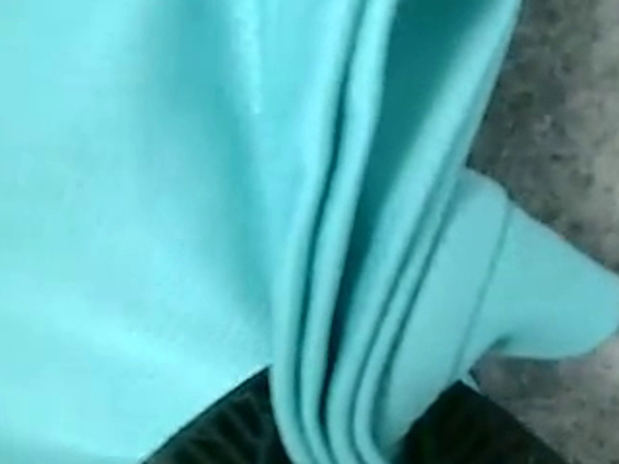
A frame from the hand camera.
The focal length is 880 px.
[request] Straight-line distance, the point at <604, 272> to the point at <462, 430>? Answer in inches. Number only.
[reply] 1.2
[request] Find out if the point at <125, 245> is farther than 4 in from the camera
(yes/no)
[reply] Yes.
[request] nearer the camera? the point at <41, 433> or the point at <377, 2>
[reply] point at <377, 2>
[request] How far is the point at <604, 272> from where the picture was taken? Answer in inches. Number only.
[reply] 4.8
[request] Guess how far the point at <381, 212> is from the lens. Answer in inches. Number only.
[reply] 4.1
